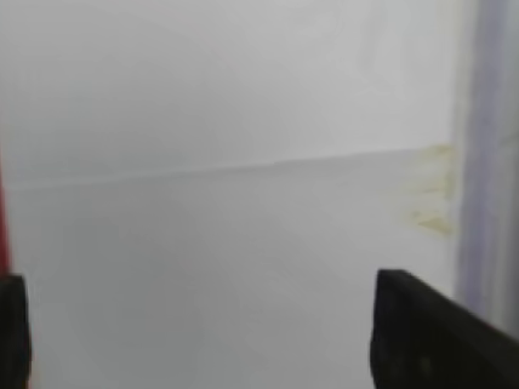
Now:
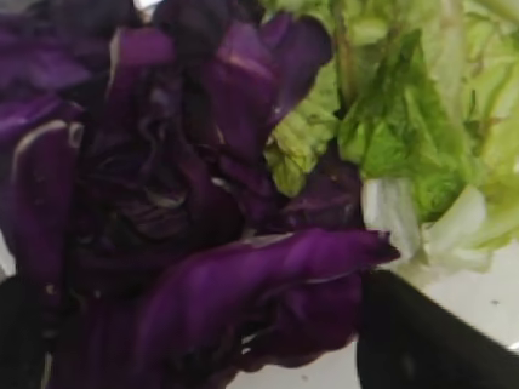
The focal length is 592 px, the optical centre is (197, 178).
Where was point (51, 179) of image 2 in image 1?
out of view
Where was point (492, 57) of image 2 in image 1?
out of view
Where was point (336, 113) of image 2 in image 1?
out of view
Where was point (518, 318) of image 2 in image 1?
out of view
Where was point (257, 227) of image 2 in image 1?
out of view
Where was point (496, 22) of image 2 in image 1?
out of view
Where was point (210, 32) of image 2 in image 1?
out of view
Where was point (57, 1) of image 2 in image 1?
out of view
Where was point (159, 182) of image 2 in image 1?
out of view
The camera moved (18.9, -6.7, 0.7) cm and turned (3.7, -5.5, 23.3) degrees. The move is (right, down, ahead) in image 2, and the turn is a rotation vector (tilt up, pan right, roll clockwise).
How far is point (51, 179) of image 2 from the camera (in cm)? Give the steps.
Same point in image 1: out of view, so can't triangulate
Depth by eye: about 14.8 cm
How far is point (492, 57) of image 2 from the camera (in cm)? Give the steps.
Same point in image 1: out of view, so can't triangulate
Depth by eye: about 16.5 cm
